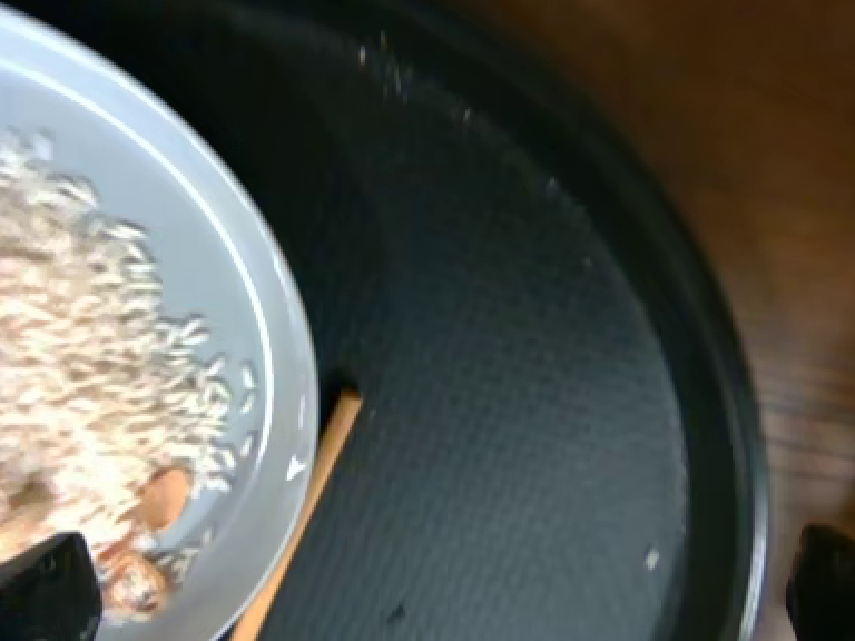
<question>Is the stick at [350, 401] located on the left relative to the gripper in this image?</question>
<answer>Yes.</answer>
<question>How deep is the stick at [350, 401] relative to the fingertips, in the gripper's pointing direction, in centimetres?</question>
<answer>In the gripper's forward direction, the gap from the tips to the stick at [350, 401] measures 10.0 cm.</answer>
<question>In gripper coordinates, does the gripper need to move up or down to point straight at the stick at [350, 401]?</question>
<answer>For pointing at the stick at [350, 401], the required vertical shift in the tool frame is down.</answer>
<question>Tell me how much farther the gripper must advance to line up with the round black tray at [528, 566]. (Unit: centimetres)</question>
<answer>For the fingertips to be even with the round black tray at [528, 566], the arm must advance 9.9 cm.</answer>
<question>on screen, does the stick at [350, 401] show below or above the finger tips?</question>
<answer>The stick at [350, 401] appears above the finger tips in the photo.</answer>
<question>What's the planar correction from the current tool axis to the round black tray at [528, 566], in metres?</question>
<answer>The alignment correction needed for the round black tray at [528, 566] in the gripper frame is 0.026 m right and 0.100 m down.</answer>
